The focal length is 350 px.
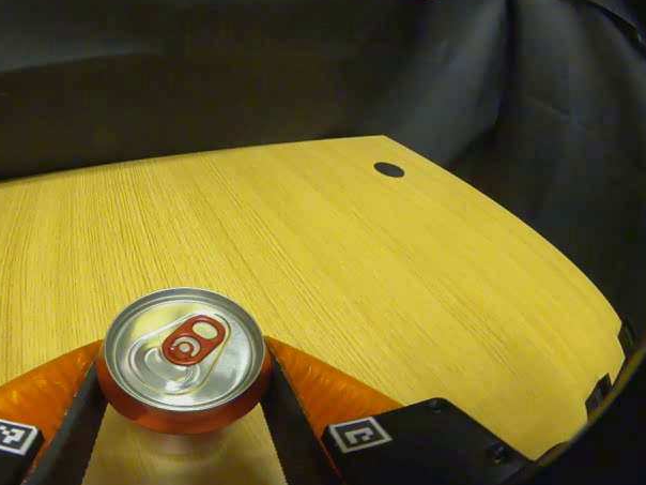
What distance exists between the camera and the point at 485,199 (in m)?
0.55

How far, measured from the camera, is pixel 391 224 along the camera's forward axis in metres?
0.42

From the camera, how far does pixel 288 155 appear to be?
505 mm

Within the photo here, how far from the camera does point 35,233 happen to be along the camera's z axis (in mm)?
260

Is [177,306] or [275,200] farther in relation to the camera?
[275,200]

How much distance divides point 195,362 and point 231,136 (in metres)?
0.42

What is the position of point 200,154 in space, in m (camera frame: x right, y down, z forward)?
(-0.172, -0.144, 0.452)

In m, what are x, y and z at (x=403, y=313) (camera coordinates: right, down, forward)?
(0.081, 0.075, 0.316)

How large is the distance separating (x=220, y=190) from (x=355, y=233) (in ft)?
0.57

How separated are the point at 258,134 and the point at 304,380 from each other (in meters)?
0.44

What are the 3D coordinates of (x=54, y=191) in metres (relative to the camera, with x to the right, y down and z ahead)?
(-0.320, -0.067, 0.314)

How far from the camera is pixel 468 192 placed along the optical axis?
22.00 inches

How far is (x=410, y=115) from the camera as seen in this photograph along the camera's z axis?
2.025 ft

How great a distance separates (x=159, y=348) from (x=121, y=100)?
35.1 cm

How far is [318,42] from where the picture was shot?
1.348 feet

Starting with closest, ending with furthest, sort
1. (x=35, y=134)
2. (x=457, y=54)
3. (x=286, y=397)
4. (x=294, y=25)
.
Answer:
(x=286, y=397) < (x=35, y=134) < (x=294, y=25) < (x=457, y=54)

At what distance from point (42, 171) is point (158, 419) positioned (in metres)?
0.40

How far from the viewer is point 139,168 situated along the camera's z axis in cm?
39.1

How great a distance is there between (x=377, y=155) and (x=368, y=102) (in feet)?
0.34

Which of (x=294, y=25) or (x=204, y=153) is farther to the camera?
(x=204, y=153)

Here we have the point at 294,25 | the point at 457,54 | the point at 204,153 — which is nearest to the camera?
the point at 294,25

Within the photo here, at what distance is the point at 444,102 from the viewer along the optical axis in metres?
0.65

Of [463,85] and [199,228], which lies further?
[463,85]
